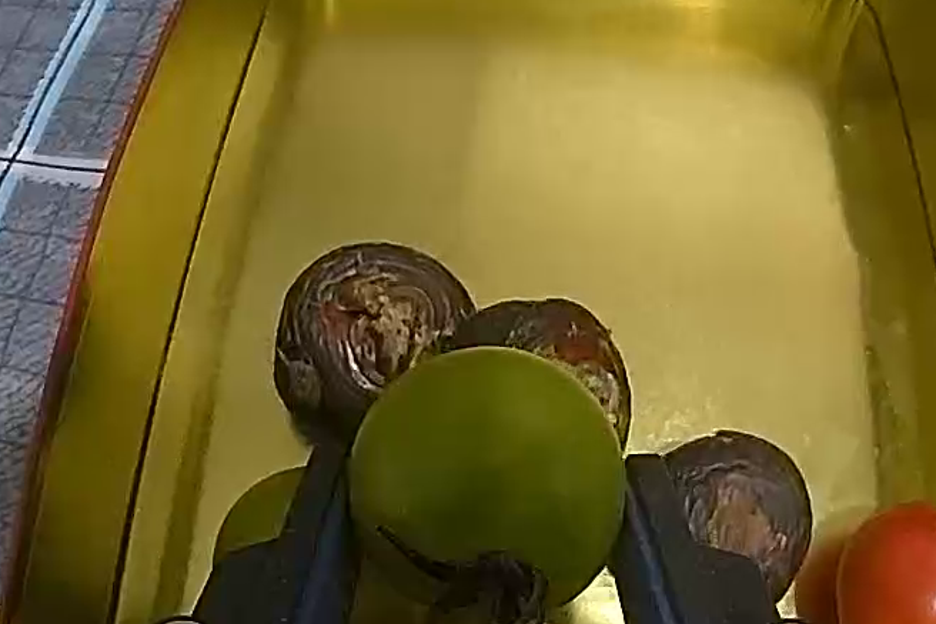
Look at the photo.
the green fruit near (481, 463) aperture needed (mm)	33
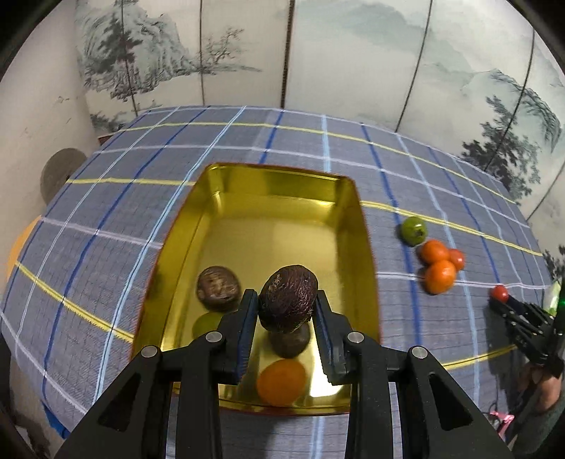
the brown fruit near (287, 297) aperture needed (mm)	28
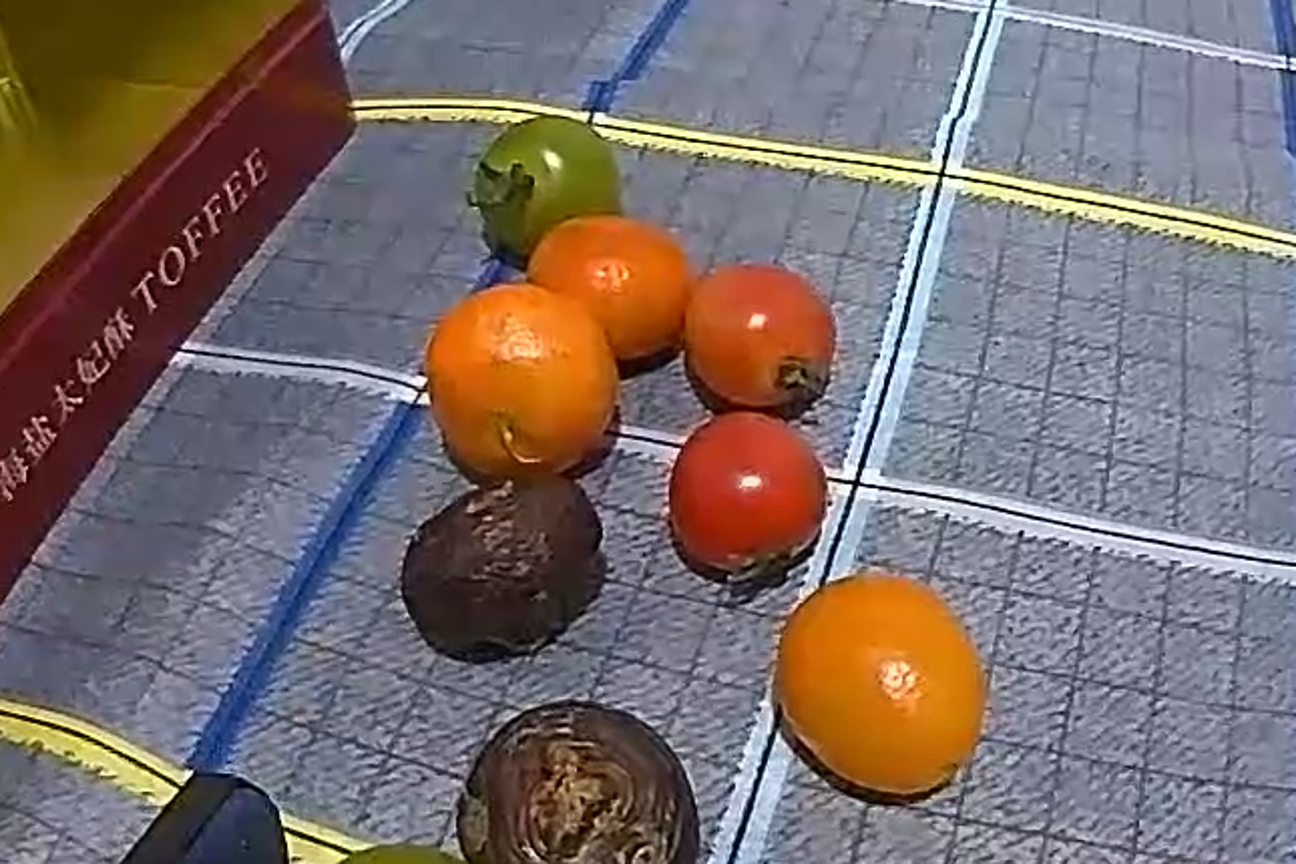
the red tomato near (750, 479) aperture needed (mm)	30
